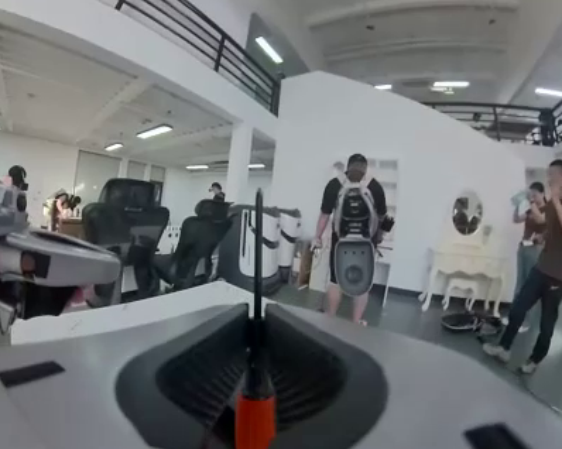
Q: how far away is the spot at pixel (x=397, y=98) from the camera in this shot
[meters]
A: 2.80m
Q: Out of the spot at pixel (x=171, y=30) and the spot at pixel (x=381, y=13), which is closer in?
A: the spot at pixel (x=171, y=30)
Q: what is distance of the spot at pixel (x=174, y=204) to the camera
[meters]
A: 5.64m
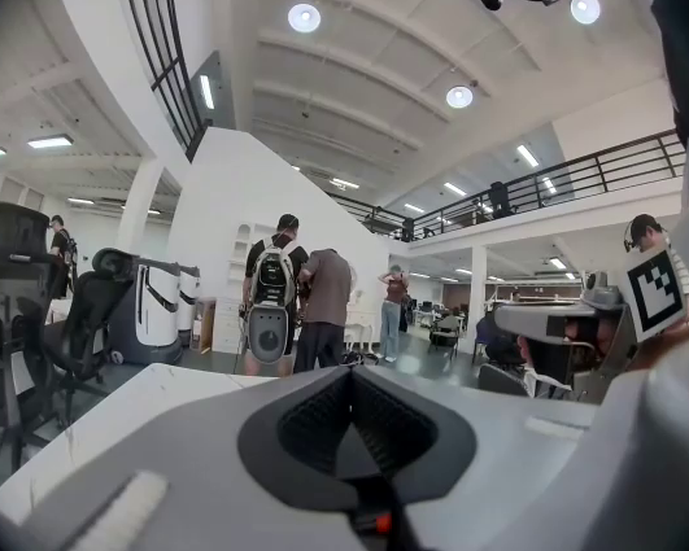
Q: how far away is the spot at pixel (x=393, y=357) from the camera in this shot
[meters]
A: 3.22m
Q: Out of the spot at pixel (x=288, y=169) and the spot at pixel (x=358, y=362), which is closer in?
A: the spot at pixel (x=358, y=362)
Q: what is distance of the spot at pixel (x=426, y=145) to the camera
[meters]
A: 5.65m
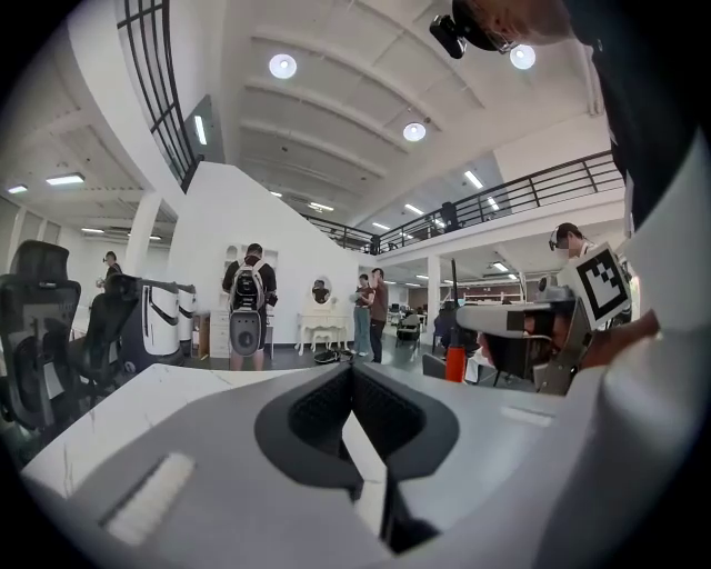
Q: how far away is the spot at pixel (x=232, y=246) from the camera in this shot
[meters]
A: 2.59m
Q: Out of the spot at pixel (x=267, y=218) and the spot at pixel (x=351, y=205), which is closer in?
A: the spot at pixel (x=267, y=218)
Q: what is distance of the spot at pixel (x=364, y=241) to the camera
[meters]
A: 6.32m
